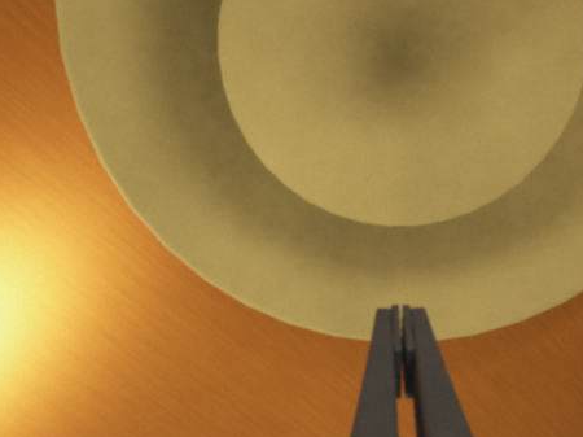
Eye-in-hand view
Which is nearer the fingertip pads, the surface at (517,57) or the surface at (79,428)? Reply in plain English.
That would be the surface at (517,57).
If the gripper moves 9 cm in the direction it points, is it still short of the plate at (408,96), or not?
Yes.
Say the move that gets the fingers lined up with the plate. Reply in plain English.
0.8 cm to the right and 2.9 cm up, roughly.
